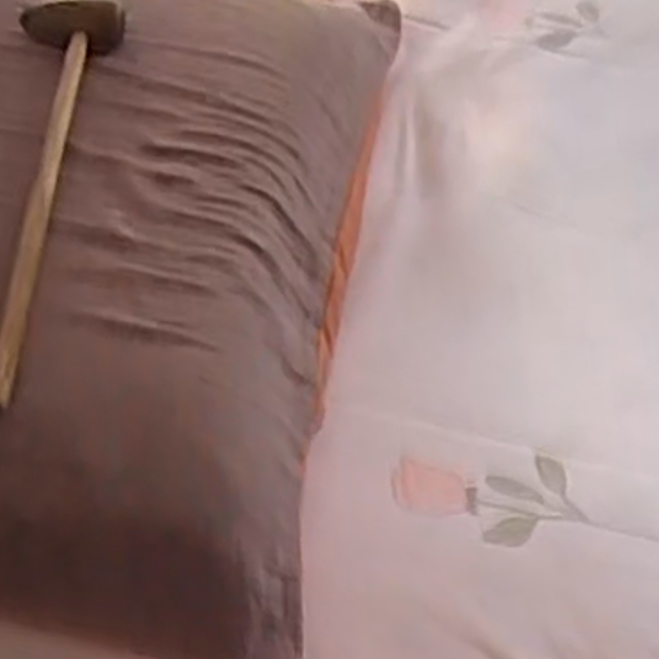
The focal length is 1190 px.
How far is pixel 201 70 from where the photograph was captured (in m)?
0.95

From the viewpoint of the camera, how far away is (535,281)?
0.99 meters

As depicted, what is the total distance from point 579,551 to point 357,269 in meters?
0.28

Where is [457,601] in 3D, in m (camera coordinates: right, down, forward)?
(0.085, 0.181, 0.788)

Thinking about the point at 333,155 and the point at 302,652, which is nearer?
the point at 302,652

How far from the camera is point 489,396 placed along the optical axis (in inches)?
35.96

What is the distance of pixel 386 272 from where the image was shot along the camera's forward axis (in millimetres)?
959

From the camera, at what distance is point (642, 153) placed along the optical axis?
113.9 cm

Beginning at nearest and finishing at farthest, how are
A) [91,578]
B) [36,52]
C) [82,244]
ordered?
[91,578]
[82,244]
[36,52]

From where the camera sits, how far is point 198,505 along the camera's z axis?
0.69 m

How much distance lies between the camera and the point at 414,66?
49.55 inches

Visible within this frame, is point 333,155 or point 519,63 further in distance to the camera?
point 519,63

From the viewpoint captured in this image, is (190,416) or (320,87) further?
(320,87)

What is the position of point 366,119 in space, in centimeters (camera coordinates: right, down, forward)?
(2.9, -17.3, 103.1)

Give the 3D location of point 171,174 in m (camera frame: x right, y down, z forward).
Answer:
(-0.114, -0.109, 0.863)

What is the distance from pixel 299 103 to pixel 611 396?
334 mm

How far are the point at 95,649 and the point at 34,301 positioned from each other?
0.23 metres

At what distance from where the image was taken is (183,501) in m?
0.69

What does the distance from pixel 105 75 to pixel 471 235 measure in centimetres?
32.0

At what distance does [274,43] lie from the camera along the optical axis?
0.99 m

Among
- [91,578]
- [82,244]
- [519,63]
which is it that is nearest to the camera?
[91,578]

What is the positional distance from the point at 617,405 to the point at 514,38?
471 millimetres

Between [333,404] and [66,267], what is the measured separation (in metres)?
0.22
